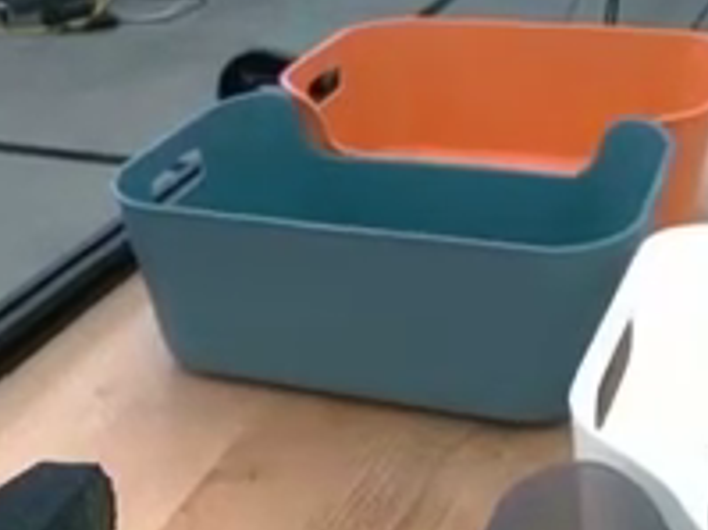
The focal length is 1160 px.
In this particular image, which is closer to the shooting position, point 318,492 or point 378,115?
point 318,492

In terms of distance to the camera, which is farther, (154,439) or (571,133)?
(571,133)

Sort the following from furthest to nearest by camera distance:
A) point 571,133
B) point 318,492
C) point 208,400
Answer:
point 571,133
point 208,400
point 318,492

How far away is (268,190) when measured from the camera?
1.786 feet

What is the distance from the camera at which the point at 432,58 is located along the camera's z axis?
25.43 inches

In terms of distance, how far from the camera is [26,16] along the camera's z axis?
14.720ft

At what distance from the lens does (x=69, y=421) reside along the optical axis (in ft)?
1.434

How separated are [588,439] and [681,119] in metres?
0.235

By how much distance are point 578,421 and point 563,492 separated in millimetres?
22

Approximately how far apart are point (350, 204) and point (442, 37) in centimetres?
14.7

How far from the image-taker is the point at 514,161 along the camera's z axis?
25.39 inches

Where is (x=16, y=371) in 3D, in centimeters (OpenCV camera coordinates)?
(-14.1, 4.4, 47.2)

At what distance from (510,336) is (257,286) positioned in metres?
0.093

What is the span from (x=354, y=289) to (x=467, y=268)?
4.4cm

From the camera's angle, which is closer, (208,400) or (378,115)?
(208,400)

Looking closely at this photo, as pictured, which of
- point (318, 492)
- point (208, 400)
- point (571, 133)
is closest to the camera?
point (318, 492)

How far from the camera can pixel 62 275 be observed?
518 millimetres

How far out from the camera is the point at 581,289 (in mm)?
376

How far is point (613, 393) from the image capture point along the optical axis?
339 mm

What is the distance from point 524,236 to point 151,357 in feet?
0.563

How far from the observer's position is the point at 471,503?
38.4 cm

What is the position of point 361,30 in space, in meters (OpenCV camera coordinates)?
(0.003, -0.129, 0.637)

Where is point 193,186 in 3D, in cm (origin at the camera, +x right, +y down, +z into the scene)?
(-7.1, -3.4, 50.7)
